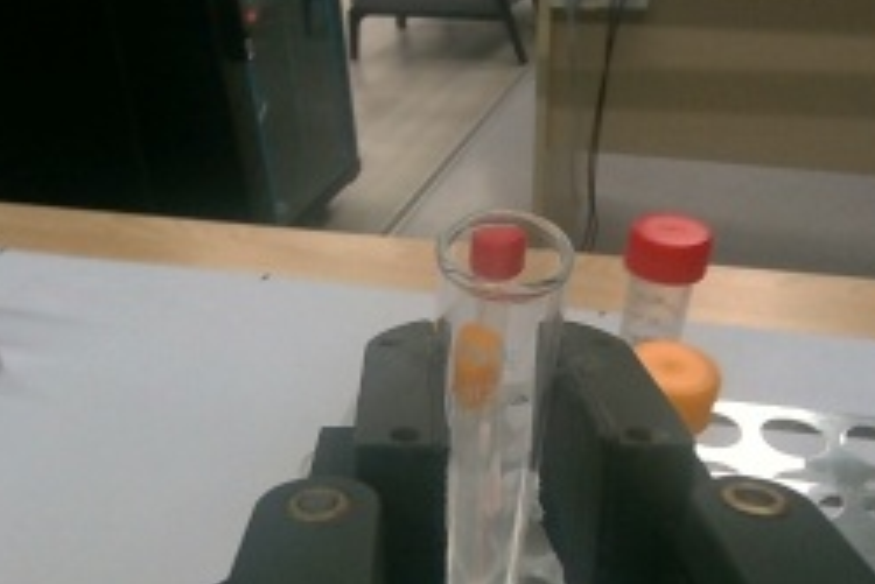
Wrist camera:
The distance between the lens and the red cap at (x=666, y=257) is 19.1 cm.
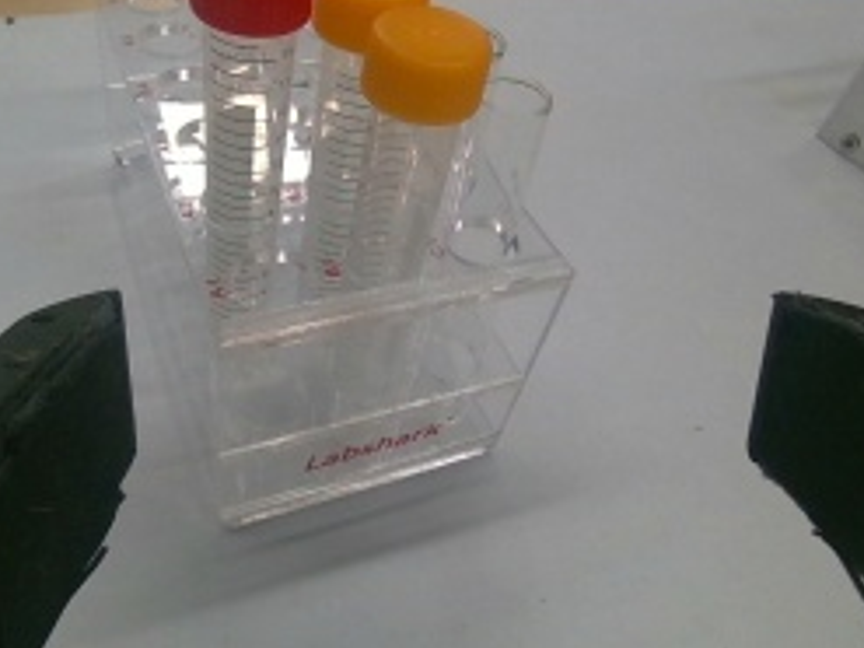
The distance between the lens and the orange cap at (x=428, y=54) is 12.0 cm.
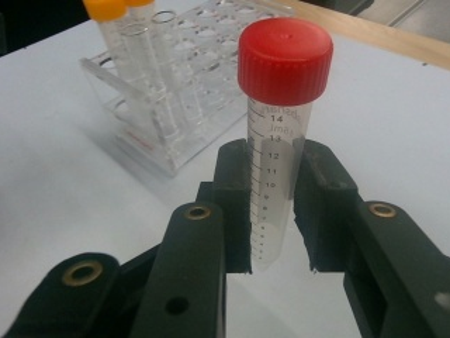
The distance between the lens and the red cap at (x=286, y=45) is 5.6 cm.
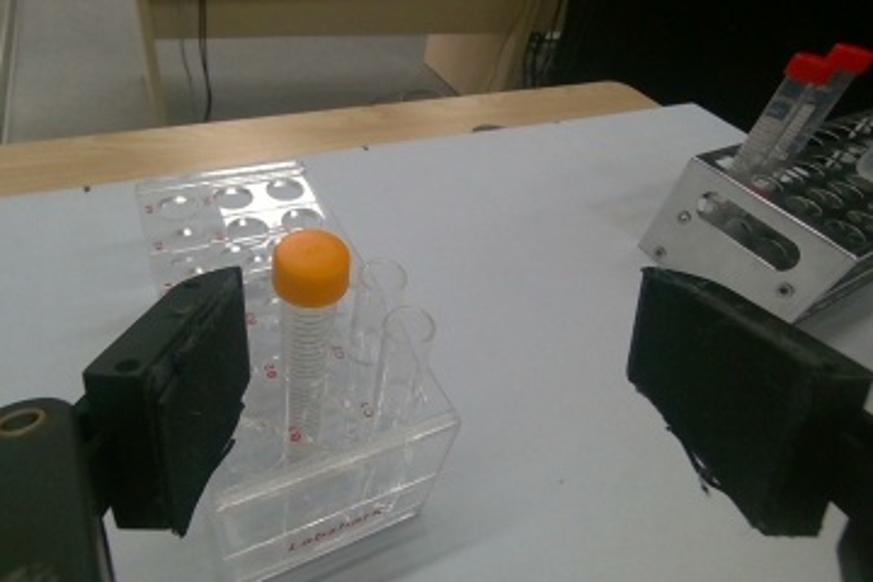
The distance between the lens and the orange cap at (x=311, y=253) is 14.1 cm.
